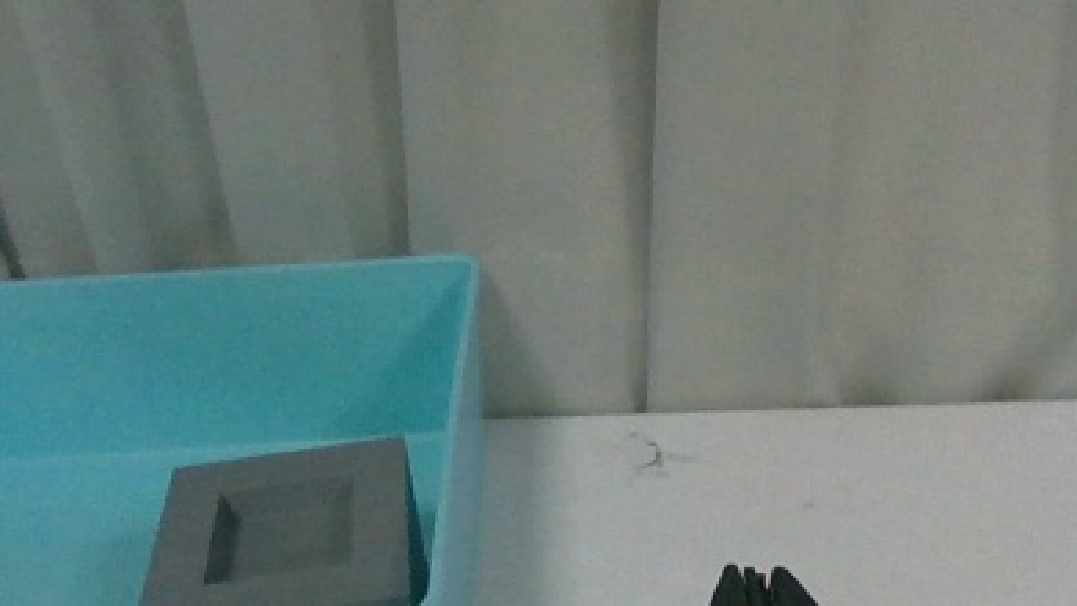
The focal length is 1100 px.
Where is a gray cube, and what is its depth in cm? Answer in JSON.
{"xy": [307, 535], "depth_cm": 40.5}
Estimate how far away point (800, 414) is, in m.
0.58
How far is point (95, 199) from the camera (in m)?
0.50
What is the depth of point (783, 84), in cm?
46.8
